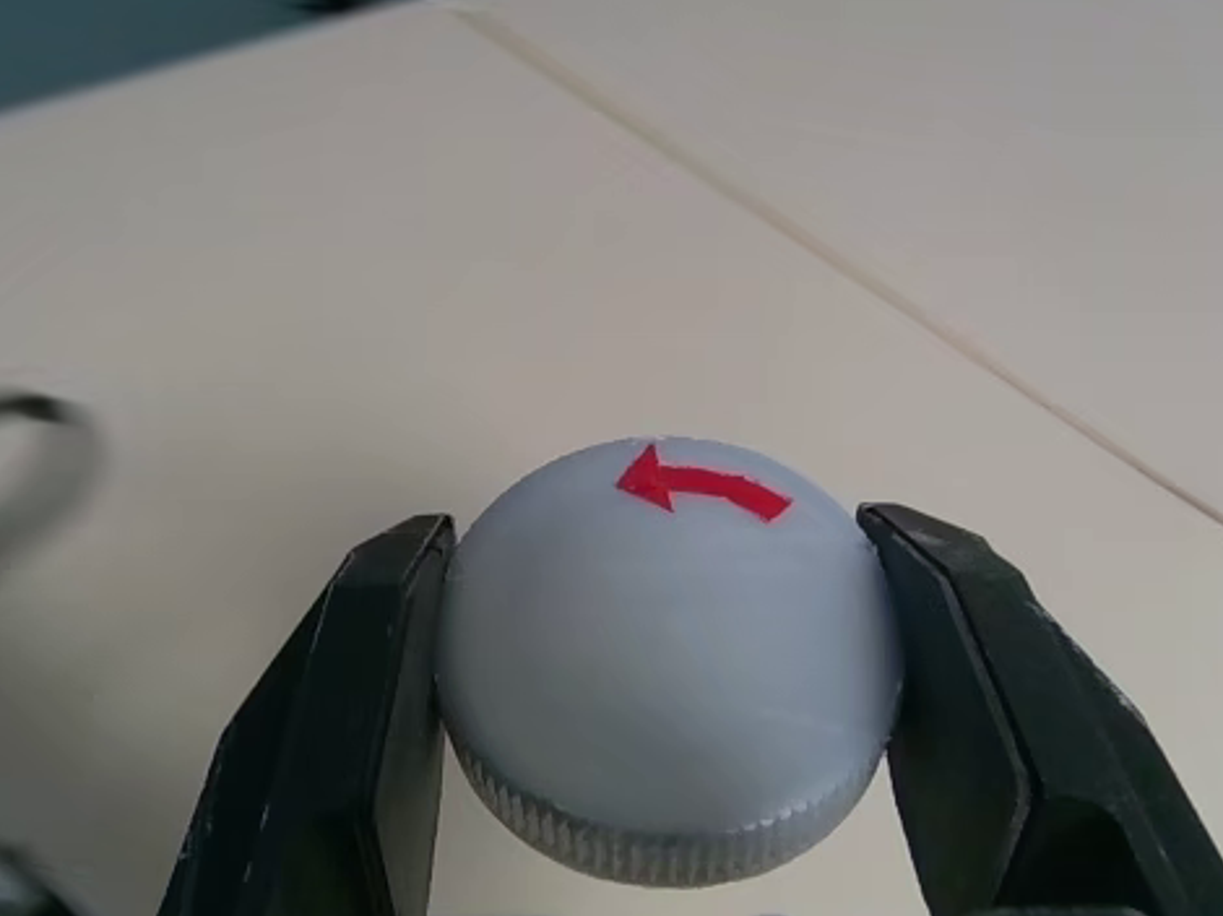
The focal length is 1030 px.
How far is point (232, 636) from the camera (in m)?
0.371
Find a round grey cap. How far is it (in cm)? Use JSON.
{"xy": [670, 641], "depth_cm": 10.1}
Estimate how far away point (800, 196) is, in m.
0.589
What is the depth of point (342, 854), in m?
0.079
